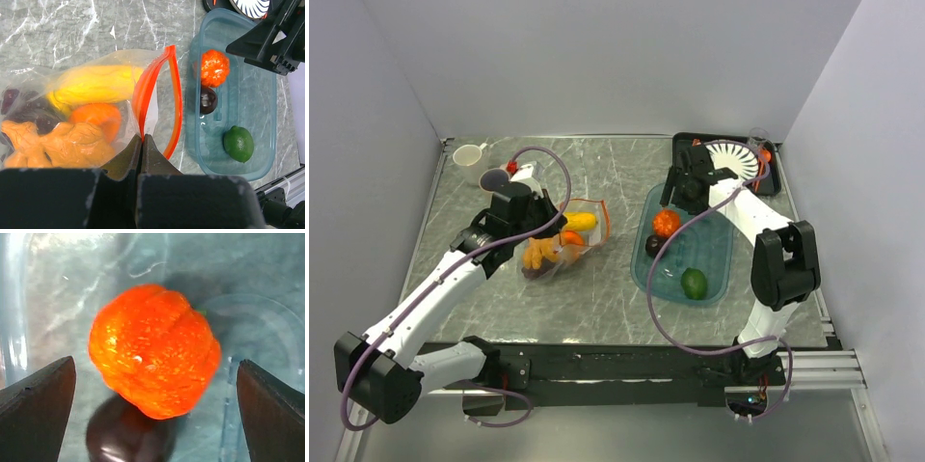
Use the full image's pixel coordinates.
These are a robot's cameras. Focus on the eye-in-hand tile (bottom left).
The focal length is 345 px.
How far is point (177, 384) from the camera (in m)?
0.180
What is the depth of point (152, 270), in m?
0.233
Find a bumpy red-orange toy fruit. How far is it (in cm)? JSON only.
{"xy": [155, 348], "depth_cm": 17.4}
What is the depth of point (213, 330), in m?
0.237
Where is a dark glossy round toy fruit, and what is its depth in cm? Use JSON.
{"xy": [127, 447], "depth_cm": 21.6}
